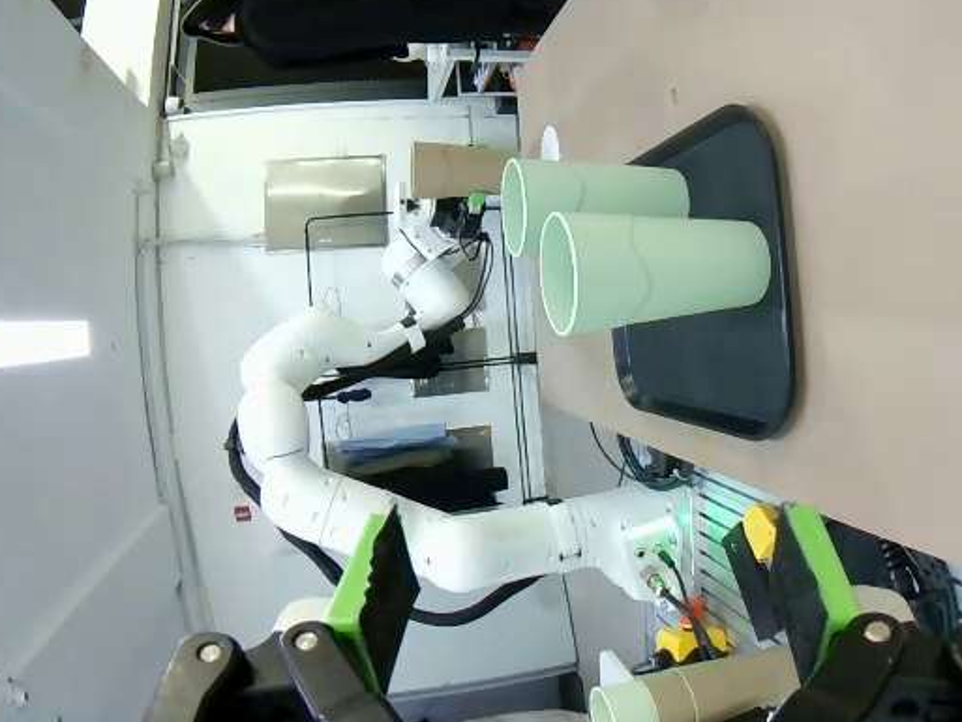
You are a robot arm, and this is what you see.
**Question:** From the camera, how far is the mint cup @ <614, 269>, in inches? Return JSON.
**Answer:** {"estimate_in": 17.5}

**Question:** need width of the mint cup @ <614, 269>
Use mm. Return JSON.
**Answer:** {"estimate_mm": 71}

